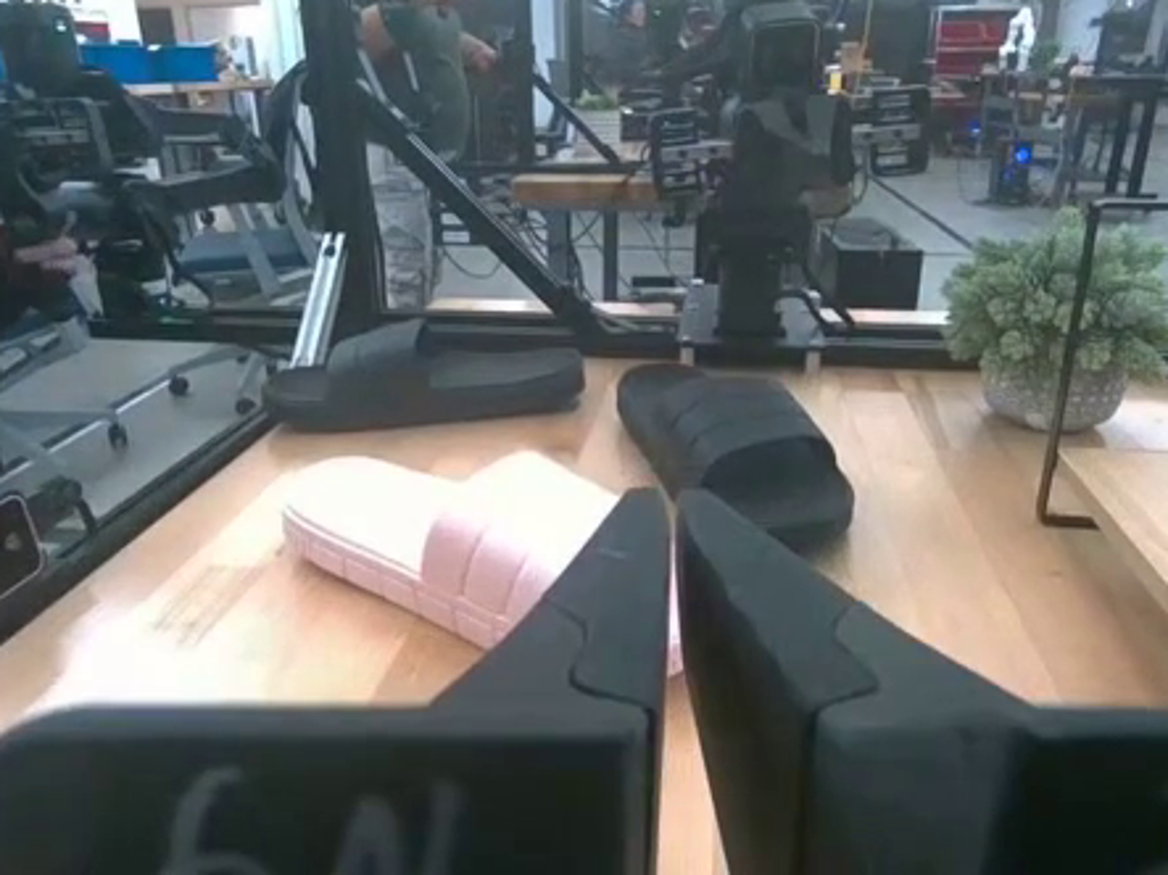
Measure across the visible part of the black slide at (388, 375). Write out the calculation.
Physical size ~ 23.0 cm
Opposite edges: (266, 387), (581, 357)
Apparent size = sqrt((581 - 266)**2 + (387 - 357)**2) = 316 px
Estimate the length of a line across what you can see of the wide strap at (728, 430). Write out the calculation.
Physical size ~ 8.0 cm
Opposite edges: (670, 439), (811, 419)
Apparent size = sqrt((811 - 670)**2 + (439 - 419)**2) = 142 px
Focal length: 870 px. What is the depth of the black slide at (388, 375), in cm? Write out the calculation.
Distance from the camera = focal length * physical size / apparent size = 870 * 23.0 / 316 = 63.3 cm
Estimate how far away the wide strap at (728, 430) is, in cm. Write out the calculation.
Distance from the camera = focal length * physical size / apparent size = 870 * 8.0 / 142 = 49.0 cm
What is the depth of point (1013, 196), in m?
3.995
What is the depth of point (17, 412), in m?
2.675
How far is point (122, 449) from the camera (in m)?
2.585
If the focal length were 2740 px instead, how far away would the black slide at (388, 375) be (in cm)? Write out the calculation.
Distance from the camera = focal length * physical size / apparent size = 2740 * 23.0 / 316 = 199.4 cm
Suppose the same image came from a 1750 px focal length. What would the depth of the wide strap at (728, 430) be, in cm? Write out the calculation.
Distance from the camera = focal length * physical size / apparent size = 1750 * 8.0 / 142 = 98.6 cm
